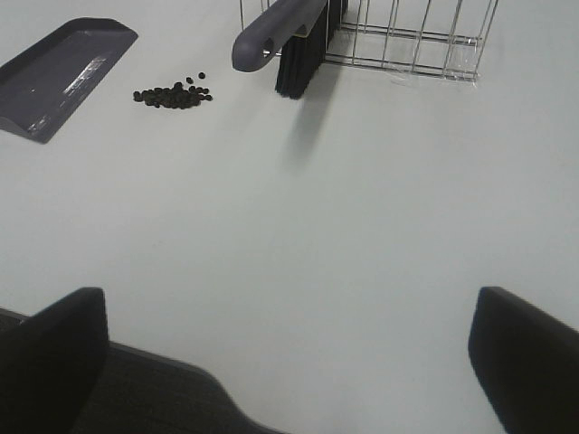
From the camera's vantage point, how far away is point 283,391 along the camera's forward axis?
331 mm

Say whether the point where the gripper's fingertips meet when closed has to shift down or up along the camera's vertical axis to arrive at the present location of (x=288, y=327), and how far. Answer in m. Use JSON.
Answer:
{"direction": "down", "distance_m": 0.069}

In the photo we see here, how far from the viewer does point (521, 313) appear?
10.1cm

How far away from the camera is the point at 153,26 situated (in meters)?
0.637

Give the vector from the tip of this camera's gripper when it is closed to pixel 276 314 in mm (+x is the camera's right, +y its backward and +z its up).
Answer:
(-11, -247, -60)

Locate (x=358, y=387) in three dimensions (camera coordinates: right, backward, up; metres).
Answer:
(0.050, -0.332, -0.136)

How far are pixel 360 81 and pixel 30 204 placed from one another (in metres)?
0.386

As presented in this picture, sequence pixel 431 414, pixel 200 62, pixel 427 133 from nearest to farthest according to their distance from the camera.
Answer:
pixel 431 414, pixel 427 133, pixel 200 62

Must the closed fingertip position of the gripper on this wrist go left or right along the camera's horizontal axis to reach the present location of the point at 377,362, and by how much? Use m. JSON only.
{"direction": "right", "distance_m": 0.066}

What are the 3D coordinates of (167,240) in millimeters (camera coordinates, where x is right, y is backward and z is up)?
(-111, -414, -35)

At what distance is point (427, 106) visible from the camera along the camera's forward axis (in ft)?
1.716

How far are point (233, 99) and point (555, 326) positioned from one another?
484mm

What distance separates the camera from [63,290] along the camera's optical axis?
1.263 feet

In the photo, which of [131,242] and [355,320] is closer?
[355,320]

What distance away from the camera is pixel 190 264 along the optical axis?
398 millimetres

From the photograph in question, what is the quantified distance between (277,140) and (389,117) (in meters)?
0.131

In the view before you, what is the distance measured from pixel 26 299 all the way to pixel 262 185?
227mm

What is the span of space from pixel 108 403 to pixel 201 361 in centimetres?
6.9

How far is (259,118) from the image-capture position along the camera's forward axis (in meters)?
0.516

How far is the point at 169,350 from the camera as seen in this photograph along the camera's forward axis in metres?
0.351

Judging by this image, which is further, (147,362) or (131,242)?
(131,242)

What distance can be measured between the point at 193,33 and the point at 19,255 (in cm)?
37.1

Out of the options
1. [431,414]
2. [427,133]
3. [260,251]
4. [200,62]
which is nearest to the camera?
[431,414]

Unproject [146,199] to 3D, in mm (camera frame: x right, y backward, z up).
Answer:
(-141, -445, 2)

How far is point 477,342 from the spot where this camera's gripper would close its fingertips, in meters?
0.049

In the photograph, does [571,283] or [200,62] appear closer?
[571,283]

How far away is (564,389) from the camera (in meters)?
0.085
